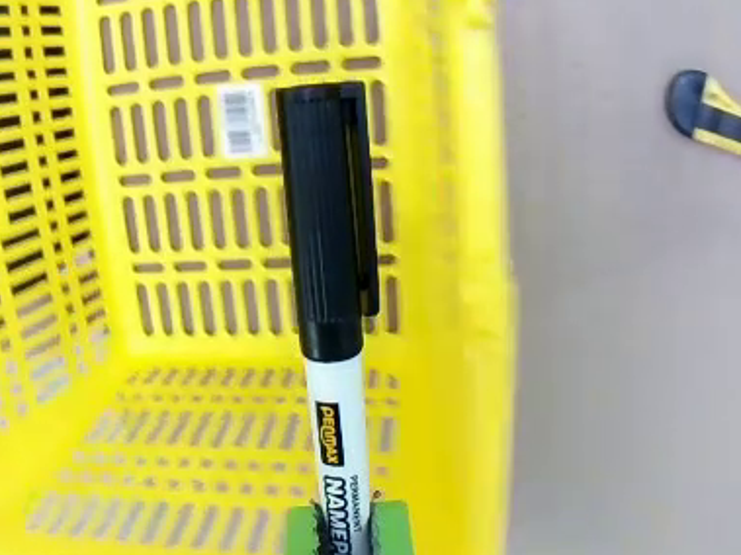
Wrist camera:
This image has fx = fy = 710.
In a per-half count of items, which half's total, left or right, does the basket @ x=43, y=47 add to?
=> Left.
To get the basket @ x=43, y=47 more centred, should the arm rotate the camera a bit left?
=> Yes.
